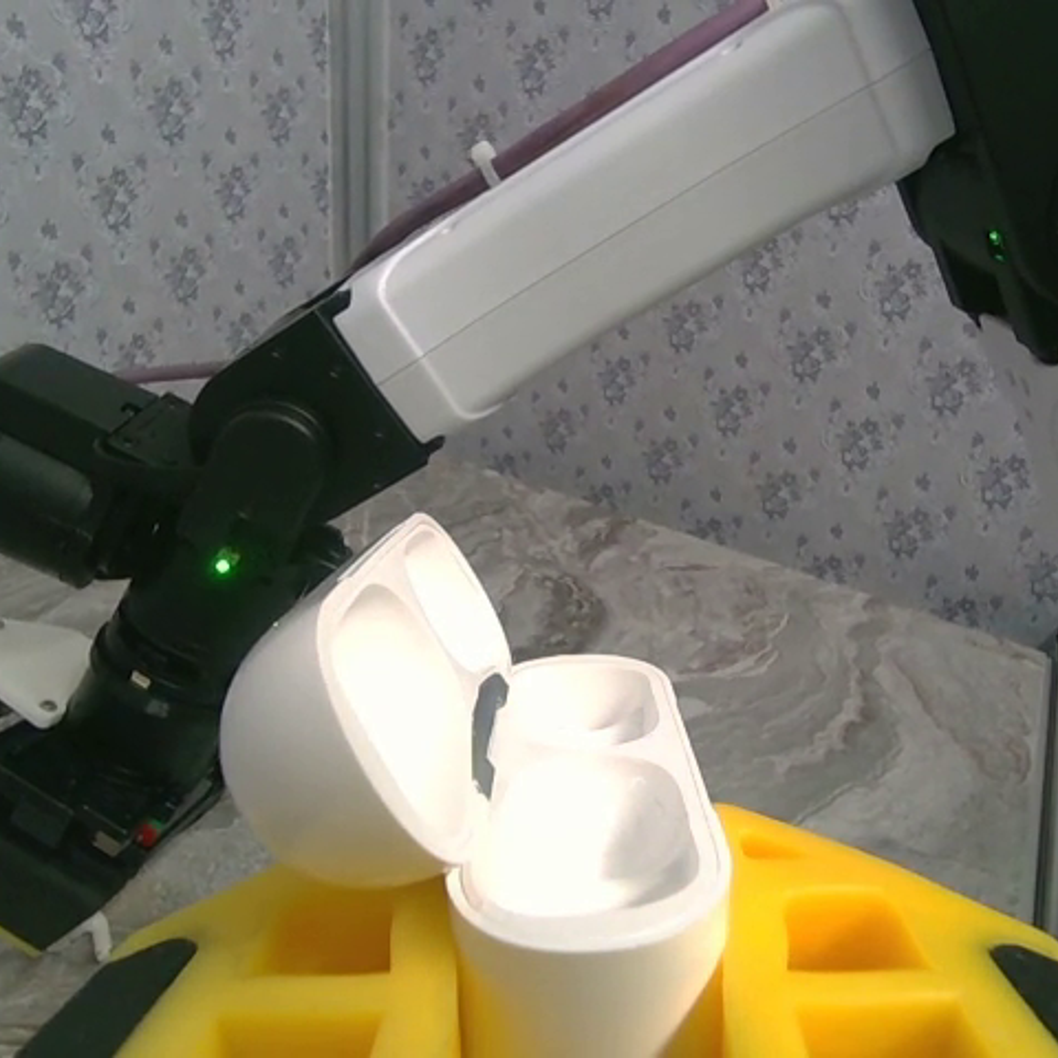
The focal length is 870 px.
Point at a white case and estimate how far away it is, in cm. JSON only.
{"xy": [563, 821], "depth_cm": 7.1}
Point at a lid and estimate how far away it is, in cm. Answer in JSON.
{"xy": [417, 655], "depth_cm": 7.7}
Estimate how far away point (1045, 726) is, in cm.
56.7
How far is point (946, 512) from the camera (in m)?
0.72
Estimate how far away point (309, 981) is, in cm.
5.8
